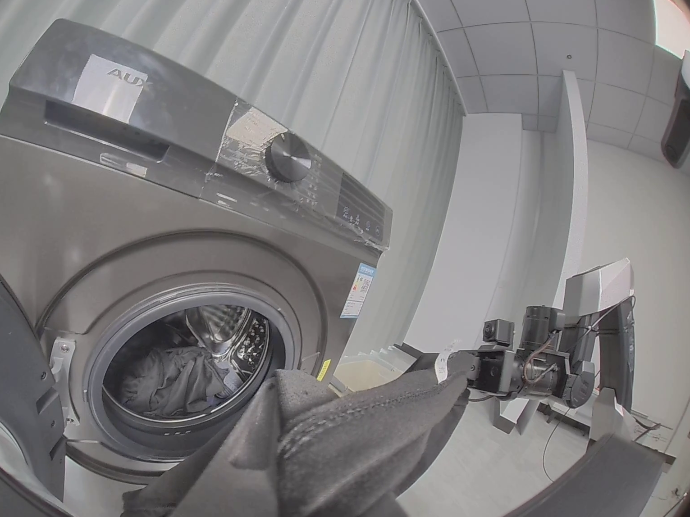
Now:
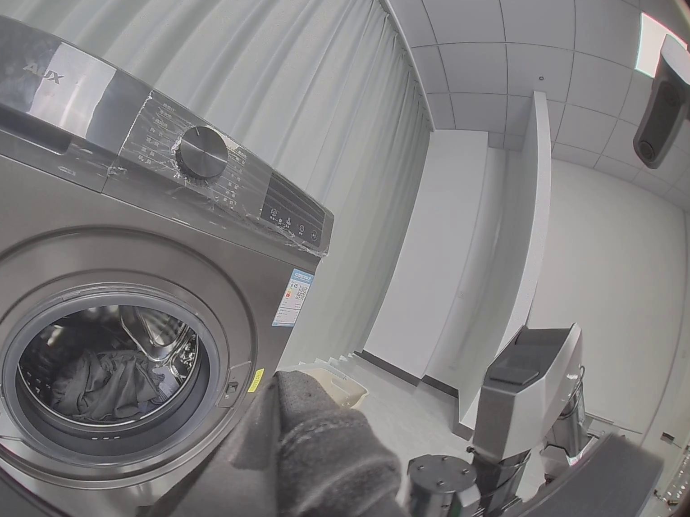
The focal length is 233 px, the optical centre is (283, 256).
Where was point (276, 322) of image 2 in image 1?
[343, 314]
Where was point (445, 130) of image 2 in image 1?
[478, 114]
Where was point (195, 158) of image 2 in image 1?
[284, 163]
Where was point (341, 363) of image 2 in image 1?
[382, 355]
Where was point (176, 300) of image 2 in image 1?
[262, 297]
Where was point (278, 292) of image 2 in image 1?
[347, 286]
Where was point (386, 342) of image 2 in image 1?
[427, 332]
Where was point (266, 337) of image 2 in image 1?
[334, 329]
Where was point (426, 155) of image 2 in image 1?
[460, 141]
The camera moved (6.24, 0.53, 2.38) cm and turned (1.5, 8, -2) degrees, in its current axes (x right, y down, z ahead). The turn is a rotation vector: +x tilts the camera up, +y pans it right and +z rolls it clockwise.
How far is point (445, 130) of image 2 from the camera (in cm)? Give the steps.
Same point in image 1: (478, 114)
Lens distortion: too large to triangulate
Depth ≈ 229.2 cm
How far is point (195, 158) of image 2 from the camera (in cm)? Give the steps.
Same point in image 1: (284, 163)
Lens distortion: too large to triangulate
Depth ≈ 22.7 cm
